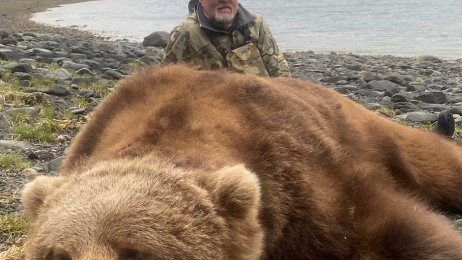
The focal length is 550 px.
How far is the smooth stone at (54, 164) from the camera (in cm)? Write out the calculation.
Opposite edges: (46, 167), (64, 158)
Real size ≈ 15.7 cm
Size in pixels = sqrt((64 - 46)^2 + (167 - 158)^2) = 20 px
Depth = focal length * real size / size in pixels = 550 * 15.7 / 20 = 431.8 cm
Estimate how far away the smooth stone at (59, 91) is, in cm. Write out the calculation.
Opposite edges: (47, 89), (70, 94)
Real size ≈ 29.9 cm
Size in pixels = sqrt((70 - 47)^2 + (94 - 89)^2) = 24 px
Depth = focal length * real size / size in pixels = 550 * 29.9 / 24 = 685.2 cm
